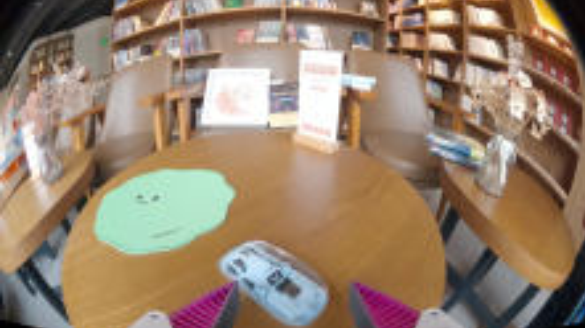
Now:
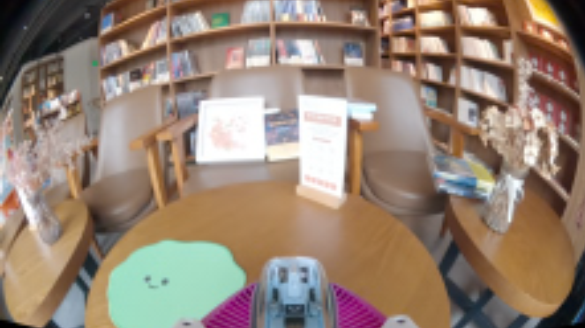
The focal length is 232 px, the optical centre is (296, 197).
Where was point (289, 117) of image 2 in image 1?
[293, 88]
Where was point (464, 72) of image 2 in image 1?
[469, 69]
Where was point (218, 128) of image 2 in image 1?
[224, 94]
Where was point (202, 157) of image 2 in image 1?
[207, 120]
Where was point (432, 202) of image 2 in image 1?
[427, 171]
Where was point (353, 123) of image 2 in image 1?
[353, 91]
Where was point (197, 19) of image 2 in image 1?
[210, 0]
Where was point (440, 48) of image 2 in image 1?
[448, 46]
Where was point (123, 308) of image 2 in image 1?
[109, 221]
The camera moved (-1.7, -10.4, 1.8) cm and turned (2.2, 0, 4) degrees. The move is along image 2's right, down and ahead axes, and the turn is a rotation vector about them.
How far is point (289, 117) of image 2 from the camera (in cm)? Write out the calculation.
Match in image 1: (293, 88)
Lens distortion: too large to triangulate
Depth ≈ 97.4 cm
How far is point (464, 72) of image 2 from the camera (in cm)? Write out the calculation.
Match in image 1: (469, 69)
Lens distortion: too large to triangulate
Depth ≈ 161.5 cm
